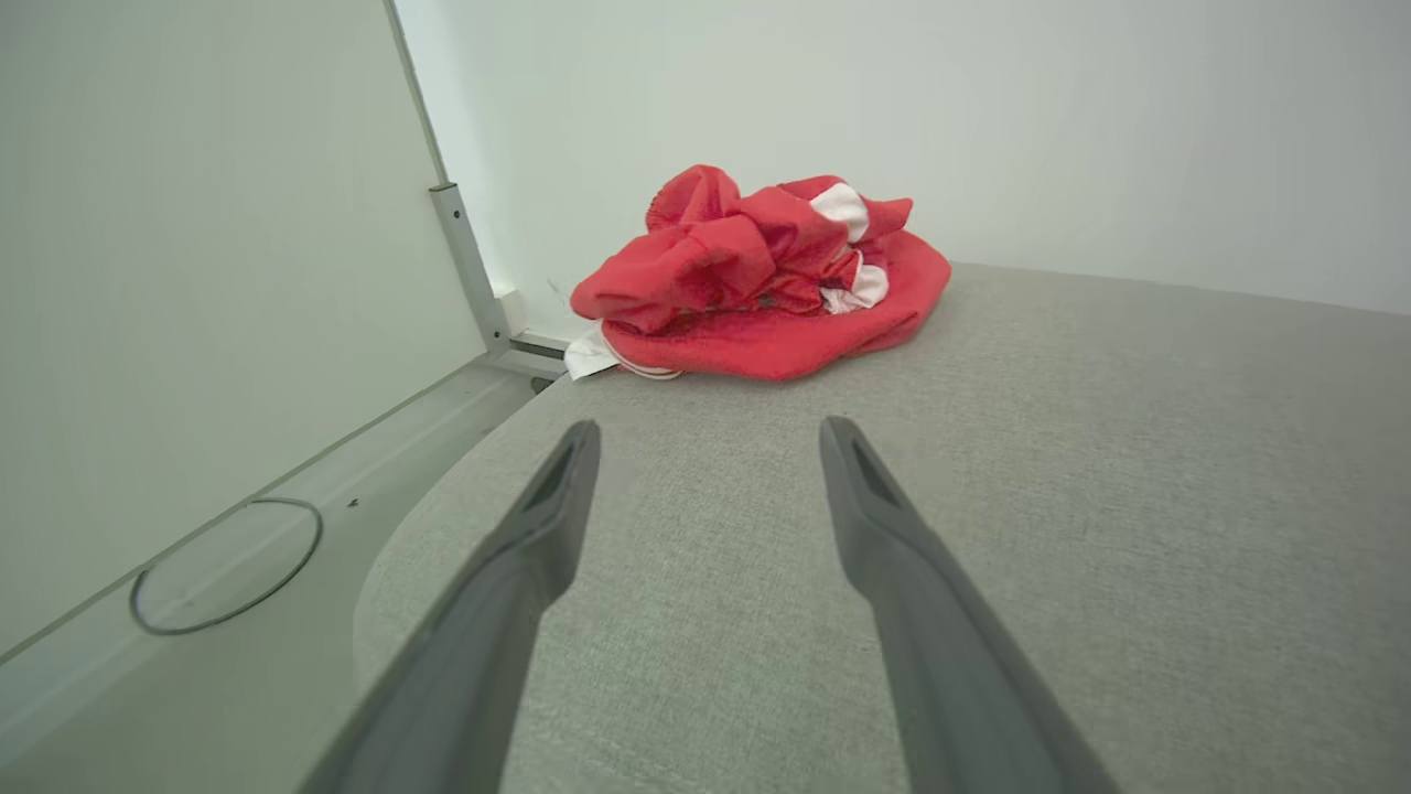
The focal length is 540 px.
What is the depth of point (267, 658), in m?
0.633
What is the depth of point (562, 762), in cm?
19.1
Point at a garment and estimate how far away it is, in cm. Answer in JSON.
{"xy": [772, 282], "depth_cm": 33.6}
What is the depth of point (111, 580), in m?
0.636
